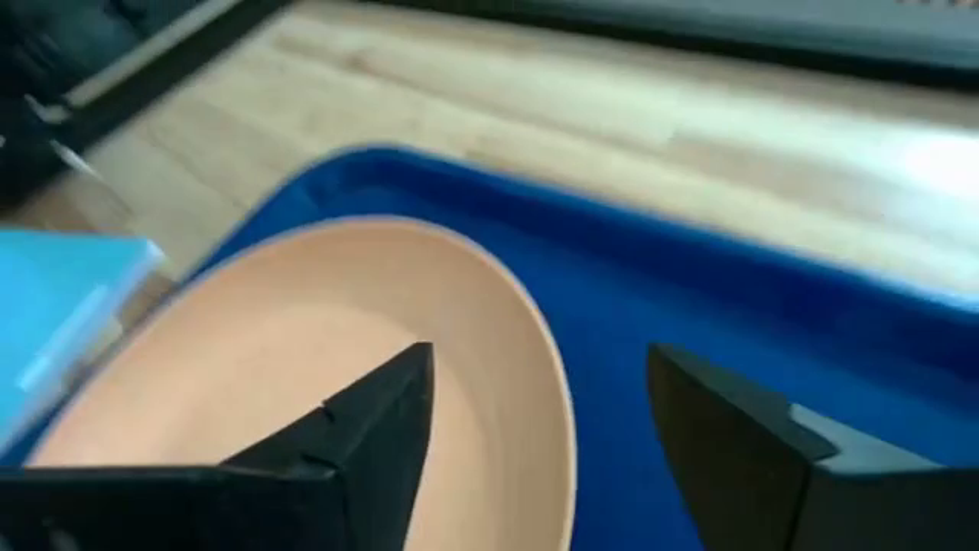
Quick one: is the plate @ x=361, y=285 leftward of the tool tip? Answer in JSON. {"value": true}
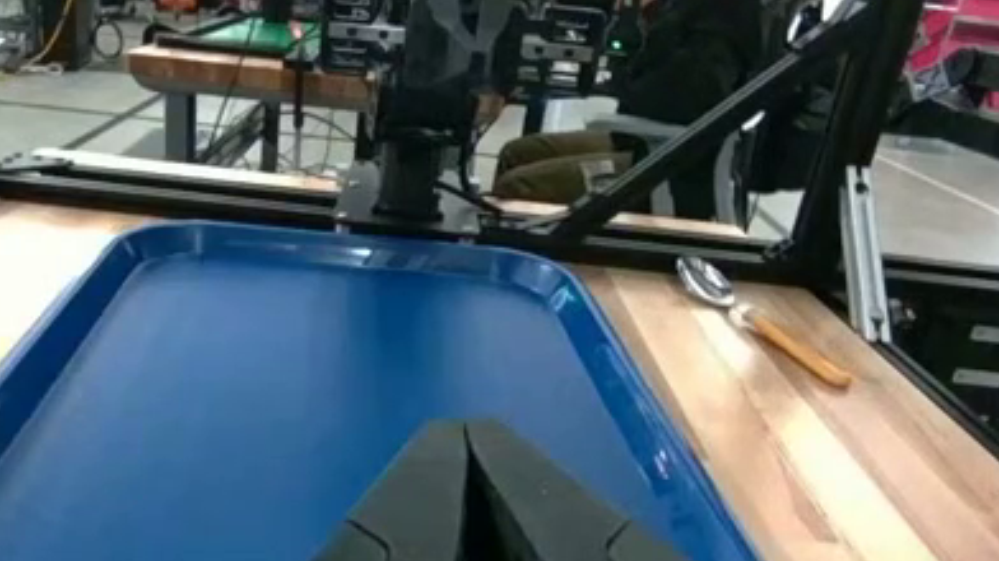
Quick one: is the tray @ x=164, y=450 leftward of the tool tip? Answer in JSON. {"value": true}
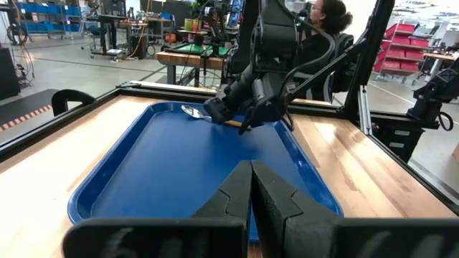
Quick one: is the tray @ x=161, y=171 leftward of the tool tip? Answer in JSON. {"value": true}
